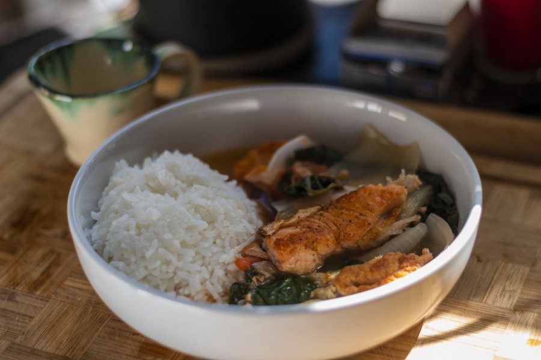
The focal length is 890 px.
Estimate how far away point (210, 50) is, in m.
0.68
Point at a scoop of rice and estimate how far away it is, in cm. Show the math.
Position in the image: (175, 225)
Opposite edges: (100, 199), (240, 248)
Size in the image = √((240 − 100)² + (248 − 199)²) = 148 px
Real size ≈ 8.0 cm
Depth = focal length × real size / size in the image = 890 × 8.0 / 148 = 48.1 cm
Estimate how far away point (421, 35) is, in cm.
64.9
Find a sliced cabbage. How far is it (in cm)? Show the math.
Position in the image: (377, 159)
Opposite edges: (330, 169), (420, 151)
Size in the image = √((420 − 330)² + (169 − 151)²) = 92 px
Real size ≈ 5.7 cm
Depth = focal length × real size / size in the image = 890 × 5.7 / 92 = 55.1 cm
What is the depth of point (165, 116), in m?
0.56
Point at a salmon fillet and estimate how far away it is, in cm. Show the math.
Position in the image: (335, 228)
Opposite edges: (270, 257), (406, 194)
Size in the image = √((406 − 270)² + (257 − 194)²) = 150 px
Real size ≈ 8.3 cm
Depth = focal length × real size / size in the image = 890 × 8.3 / 150 = 49.2 cm
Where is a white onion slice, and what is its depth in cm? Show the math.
Position in the image: (398, 243)
Opposite edges: (357, 259), (427, 230)
Size in the image = √((427 − 357)² + (259 − 230)²) = 76 px
Real size ≈ 4.2 cm
Depth = focal length × real size / size in the image = 890 × 4.2 / 76 = 49.2 cm
